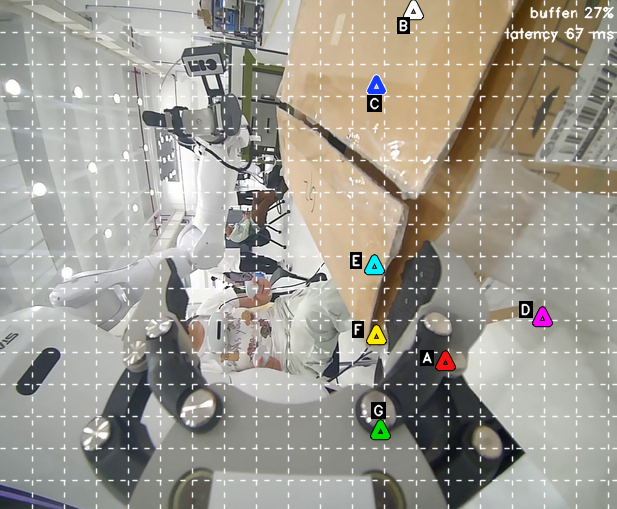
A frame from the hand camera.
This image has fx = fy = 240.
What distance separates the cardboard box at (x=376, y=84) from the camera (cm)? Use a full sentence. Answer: In camera coordinates, the cardboard box at (x=376, y=84) has a depth of 11.5 centimetres.
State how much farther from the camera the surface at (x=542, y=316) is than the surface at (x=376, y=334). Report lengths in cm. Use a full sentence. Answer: How much farther the surface at (x=542, y=316) is than the surface at (x=376, y=334) from the camera: 4.6 centimetres.
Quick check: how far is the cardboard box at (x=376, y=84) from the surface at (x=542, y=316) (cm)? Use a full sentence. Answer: Taking depth into account, the cardboard box at (x=376, y=84) and the surface at (x=542, y=316) are 23.9 centimetres apart.
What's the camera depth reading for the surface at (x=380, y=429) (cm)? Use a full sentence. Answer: From the viewpoint of this photo, the surface at (x=380, y=429) is 5.4 centimetres away.
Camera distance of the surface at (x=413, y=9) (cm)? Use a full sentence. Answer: Measured from the camera, the surface at (x=413, y=9) is 8.9 centimetres away.
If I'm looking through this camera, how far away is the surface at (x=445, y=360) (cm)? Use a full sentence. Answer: By my estimate, the surface at (x=445, y=360) is 6.8 centimetres from the camera.
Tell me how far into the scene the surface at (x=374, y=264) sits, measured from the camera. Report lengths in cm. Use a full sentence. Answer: The surface at (x=374, y=264) has a depth from the camera of 13.3 centimetres.
